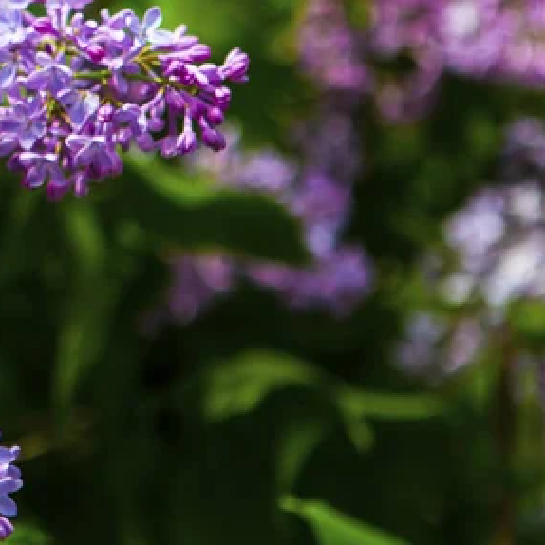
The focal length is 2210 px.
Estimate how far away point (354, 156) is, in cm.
79.7
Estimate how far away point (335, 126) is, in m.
0.802
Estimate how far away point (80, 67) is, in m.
0.493
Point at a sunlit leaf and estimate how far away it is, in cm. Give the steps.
Position in the image: (209, 215)
Opposite edges: (120, 185), (304, 245)
Apparent size = √((304 − 120)² + (245 − 185)²) = 194 px
True size ≈ 5.9 cm
Distance from the camera = focal length × true size ÷ apparent size = 2210 × 5.9 ÷ 194 = 67.2 cm
